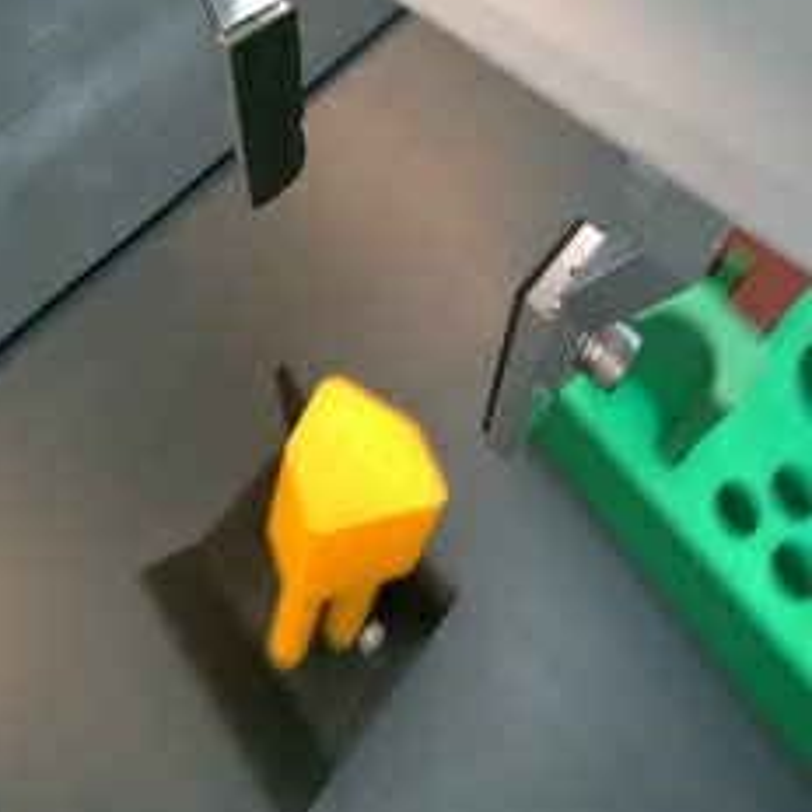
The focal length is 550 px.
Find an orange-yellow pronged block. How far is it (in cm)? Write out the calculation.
Position in the image: (358, 495)
Edges: (275, 506), (413, 566)
Size in pixels = √((413 − 275)² + (566 − 506)²) = 150 px
Physical size ≈ 6.4 cm
Distance from the camera = focal length × physical size / size in pixels = 550 × 6.4 / 150 = 23.5 cm
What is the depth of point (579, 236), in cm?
10.2
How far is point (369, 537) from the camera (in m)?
0.21
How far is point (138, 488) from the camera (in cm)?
33.2
